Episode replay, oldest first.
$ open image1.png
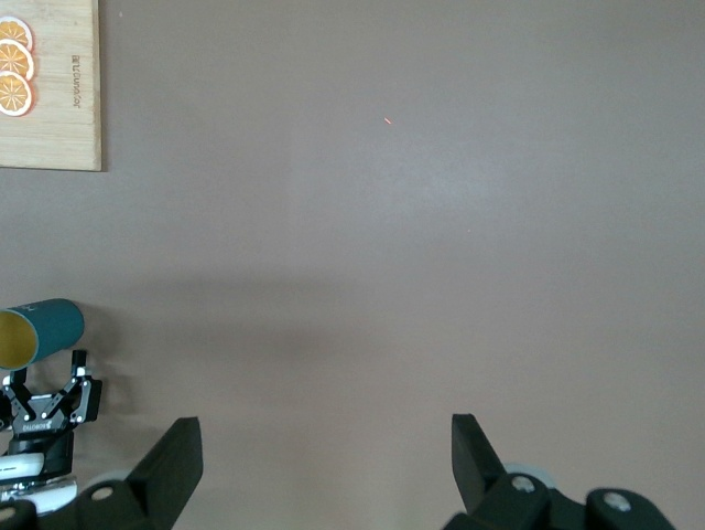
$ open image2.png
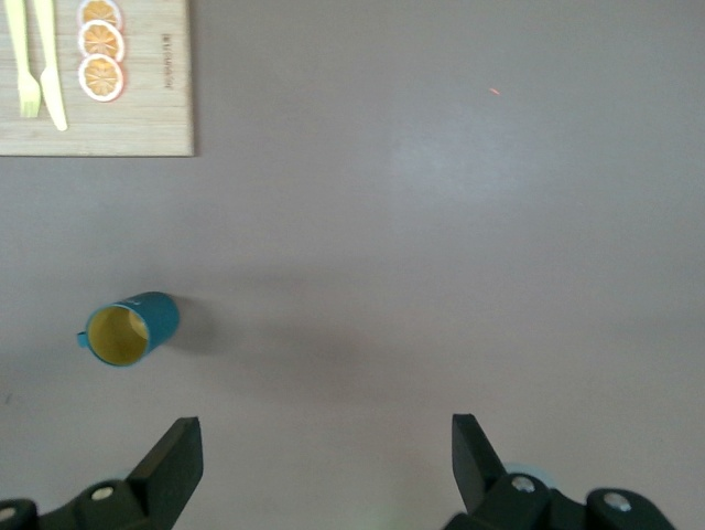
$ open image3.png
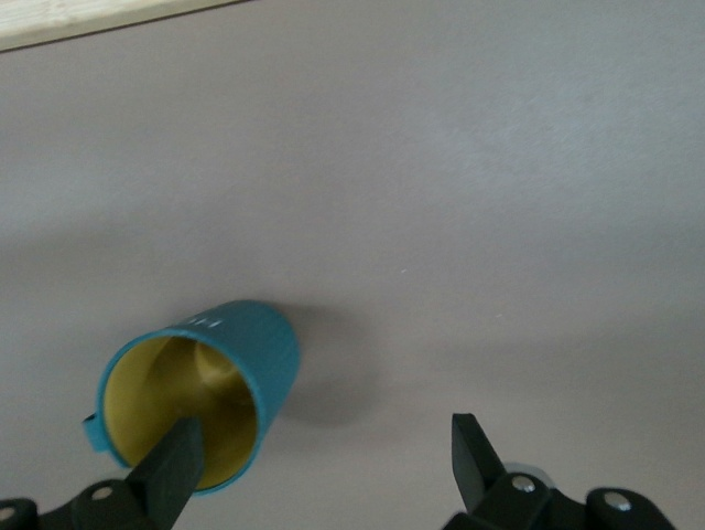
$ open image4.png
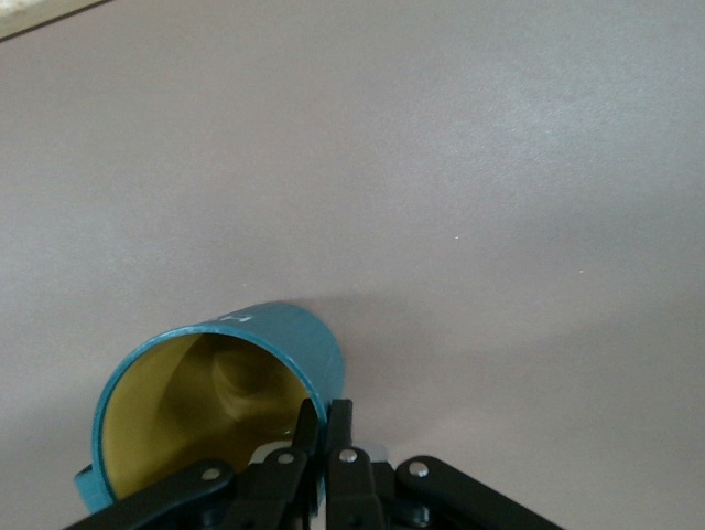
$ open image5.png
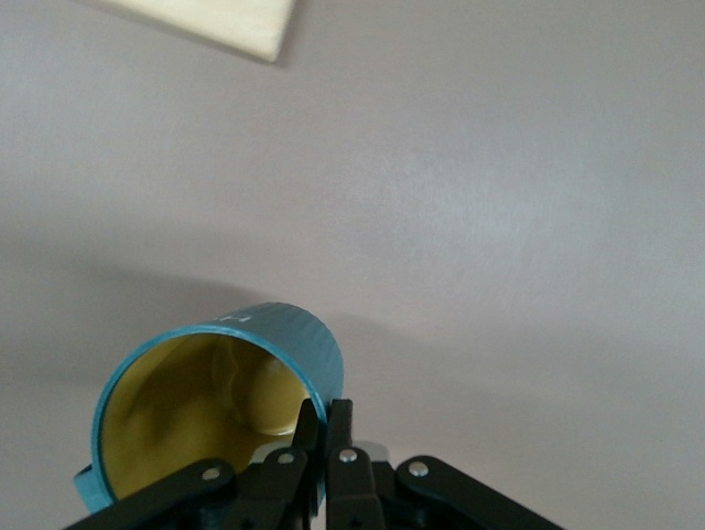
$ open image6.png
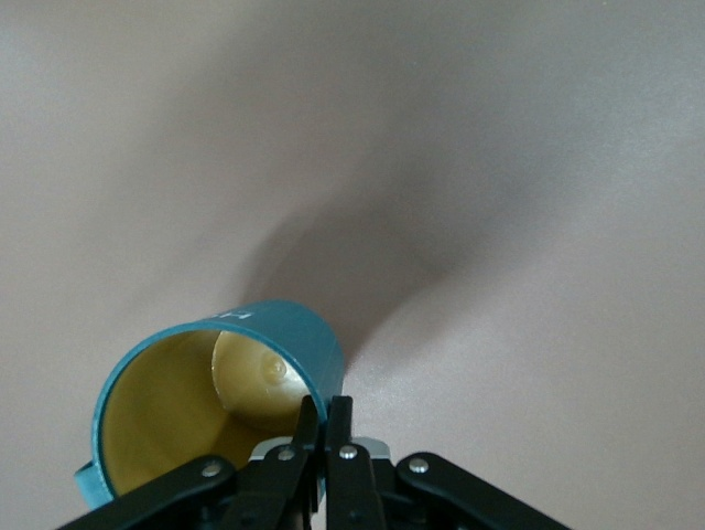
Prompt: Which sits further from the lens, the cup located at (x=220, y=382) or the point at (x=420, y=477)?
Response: cup located at (x=220, y=382)

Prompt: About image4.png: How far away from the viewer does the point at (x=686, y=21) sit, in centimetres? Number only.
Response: 21.6

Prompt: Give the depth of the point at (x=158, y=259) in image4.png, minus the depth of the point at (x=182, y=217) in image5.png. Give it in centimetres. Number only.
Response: -5.8

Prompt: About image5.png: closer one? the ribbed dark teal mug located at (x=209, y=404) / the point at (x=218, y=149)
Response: ribbed dark teal mug located at (x=209, y=404)

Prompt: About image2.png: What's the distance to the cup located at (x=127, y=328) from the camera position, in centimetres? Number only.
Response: 58.9

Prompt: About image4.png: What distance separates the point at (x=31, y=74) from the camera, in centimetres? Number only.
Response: 23.1

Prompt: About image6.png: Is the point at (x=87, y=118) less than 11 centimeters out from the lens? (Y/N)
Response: N.

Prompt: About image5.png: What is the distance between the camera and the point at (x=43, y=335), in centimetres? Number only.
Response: 28.8

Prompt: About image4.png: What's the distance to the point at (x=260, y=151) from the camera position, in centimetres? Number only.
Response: 22.7

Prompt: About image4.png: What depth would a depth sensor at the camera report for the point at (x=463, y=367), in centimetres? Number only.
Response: 22.6

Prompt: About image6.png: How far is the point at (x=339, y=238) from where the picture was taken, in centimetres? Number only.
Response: 25.1

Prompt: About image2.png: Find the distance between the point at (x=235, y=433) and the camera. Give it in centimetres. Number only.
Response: 64.2

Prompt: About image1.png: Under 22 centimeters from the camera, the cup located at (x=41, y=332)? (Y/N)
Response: N.

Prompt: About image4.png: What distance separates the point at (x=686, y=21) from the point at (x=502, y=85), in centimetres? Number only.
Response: 9.6

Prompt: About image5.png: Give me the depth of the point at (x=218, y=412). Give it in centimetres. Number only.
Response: 21.1

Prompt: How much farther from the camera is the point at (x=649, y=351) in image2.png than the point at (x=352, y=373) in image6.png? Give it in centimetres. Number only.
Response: 36.7

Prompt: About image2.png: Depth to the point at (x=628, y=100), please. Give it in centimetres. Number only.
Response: 56.4

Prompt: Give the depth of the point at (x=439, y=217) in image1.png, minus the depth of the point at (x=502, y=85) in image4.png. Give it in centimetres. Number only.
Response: 39.2

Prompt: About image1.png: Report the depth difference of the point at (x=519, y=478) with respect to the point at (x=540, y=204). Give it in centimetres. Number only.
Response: -50.4

